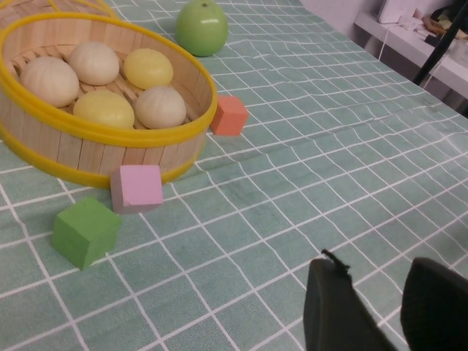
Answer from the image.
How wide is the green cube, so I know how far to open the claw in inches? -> 1.9
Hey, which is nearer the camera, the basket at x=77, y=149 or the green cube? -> green cube
